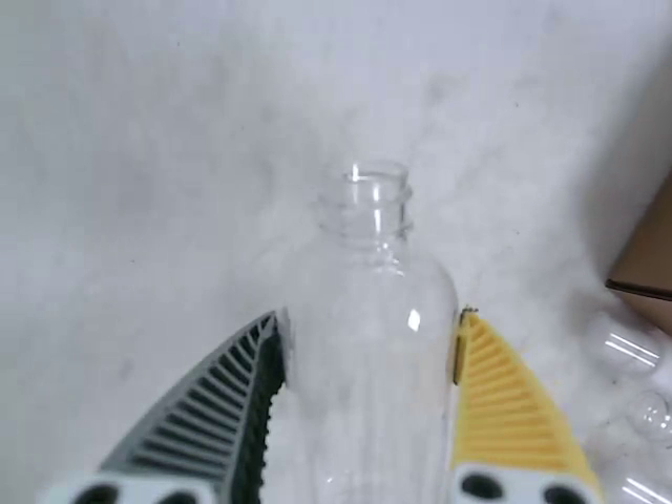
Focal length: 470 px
Query: Now find how far the point at [566, 266] is from the point at [474, 261]. I need it in mm.
Result: 39
Query: What's the depth of the point at [474, 261] in this frame? I need it in mm.
Result: 182
Query: What's the distance to the point at [200, 464] from the camera position? I need it in mm.
Result: 85
Query: does the camera sit more than 80 mm from the point at [544, 175]
Result: Yep.
Query: For the point at [637, 374] and the point at [29, 229], which is farther from the camera?
Result: point at [637, 374]
Query: How long would a straight line from the point at [200, 464] to the point at [428, 226] be? I need it in mm.
Result: 120
